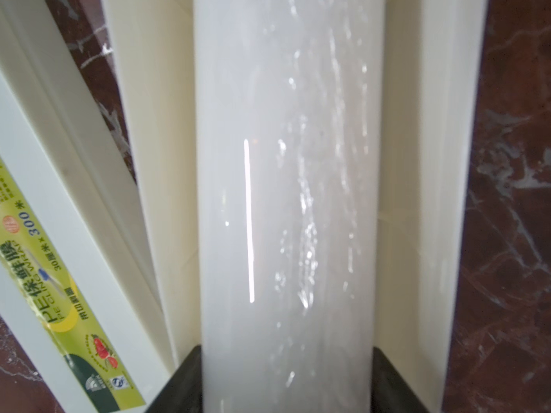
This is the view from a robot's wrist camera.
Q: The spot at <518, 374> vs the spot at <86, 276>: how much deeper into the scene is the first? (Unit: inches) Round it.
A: 1
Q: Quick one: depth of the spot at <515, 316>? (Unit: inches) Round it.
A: 5
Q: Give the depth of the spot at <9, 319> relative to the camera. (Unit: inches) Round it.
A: 5
